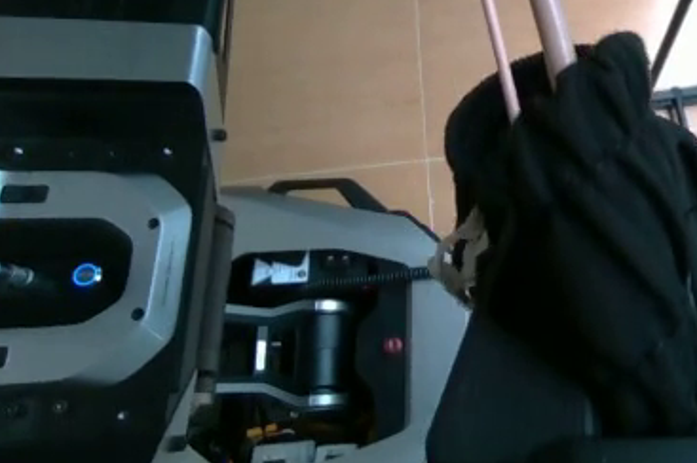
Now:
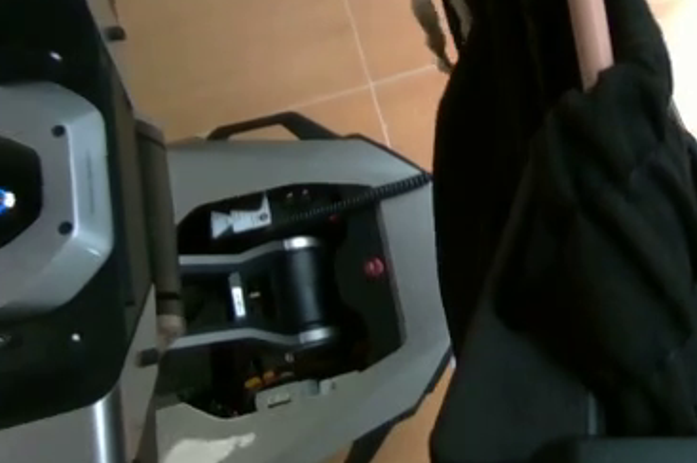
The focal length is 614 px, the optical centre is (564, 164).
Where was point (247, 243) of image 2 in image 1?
[282, 298]
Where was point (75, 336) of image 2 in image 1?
[120, 415]
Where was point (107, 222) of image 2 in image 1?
[174, 311]
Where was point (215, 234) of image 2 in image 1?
[254, 281]
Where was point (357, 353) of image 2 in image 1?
[360, 425]
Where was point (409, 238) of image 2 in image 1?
[431, 321]
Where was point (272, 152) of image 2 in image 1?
[323, 215]
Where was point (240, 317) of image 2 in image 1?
[258, 371]
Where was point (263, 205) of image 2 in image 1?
[303, 263]
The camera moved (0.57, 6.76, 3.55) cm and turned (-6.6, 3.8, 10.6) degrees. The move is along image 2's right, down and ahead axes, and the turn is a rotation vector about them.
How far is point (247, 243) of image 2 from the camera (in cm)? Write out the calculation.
In image 1: (282, 298)
Lens distortion: small
Corrected for the turn = (282, 298) rotated by (6.6, -3.8, -10.6) degrees = (262, 282)
Parallax in y = 282 − 243 = 39 px
Pixels from centre = 282 − 164 = 118 px
Depth = (focal length × move down − pixels from centre × move ahead) ÷ parallax = (614 × 6.76 − 118 × 3.55) ÷ 39 = (4150.64 − 418.9) ÷ 39 = 3731.74 ÷ 39 = 95.7 cm
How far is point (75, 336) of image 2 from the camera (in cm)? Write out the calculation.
In image 1: (120, 415)
Lens distortion: too large to triangulate
Depth by eye ≈ 34.7 cm
